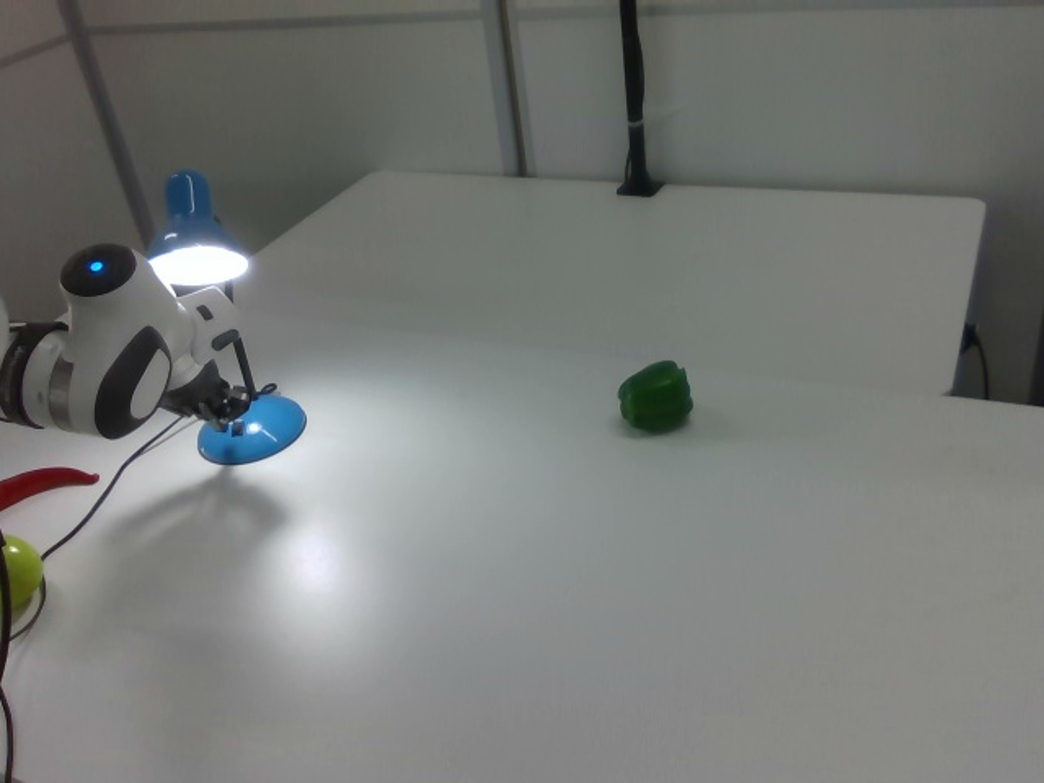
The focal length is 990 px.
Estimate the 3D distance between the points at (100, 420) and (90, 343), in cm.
7.1
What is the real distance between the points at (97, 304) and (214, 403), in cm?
27.1
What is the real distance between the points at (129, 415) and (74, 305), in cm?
11.2
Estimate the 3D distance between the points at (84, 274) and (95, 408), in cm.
12.5
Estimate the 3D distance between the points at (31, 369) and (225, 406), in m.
0.300
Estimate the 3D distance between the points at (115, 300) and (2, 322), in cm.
18.3
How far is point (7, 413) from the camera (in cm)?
93.9
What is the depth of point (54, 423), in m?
0.933
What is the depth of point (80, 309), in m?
0.912
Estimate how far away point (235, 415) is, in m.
1.184
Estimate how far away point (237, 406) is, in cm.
116.0
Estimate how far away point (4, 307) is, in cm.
74.2
